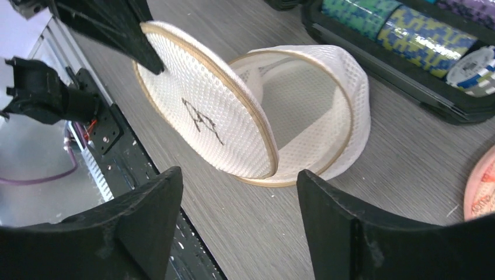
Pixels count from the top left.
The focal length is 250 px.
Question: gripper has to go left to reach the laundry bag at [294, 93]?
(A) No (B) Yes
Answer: A

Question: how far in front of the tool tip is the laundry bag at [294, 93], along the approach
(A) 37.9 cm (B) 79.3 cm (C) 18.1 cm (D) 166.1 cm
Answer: C

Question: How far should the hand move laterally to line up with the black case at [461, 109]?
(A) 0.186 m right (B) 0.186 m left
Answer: A

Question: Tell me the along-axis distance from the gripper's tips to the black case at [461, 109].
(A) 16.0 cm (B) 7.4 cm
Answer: B

